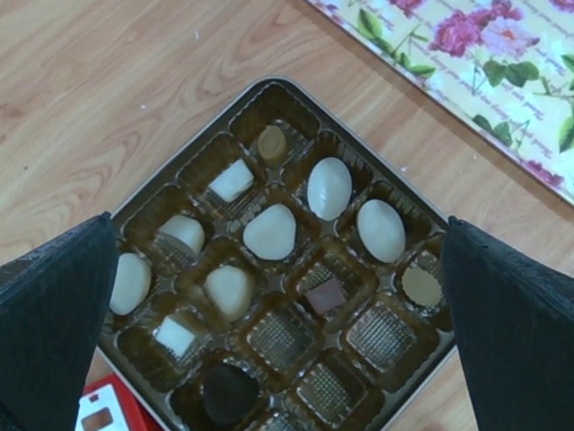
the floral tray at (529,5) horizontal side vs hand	right
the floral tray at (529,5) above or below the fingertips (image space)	above
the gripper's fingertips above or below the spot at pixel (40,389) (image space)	above
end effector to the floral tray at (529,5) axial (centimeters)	25.4
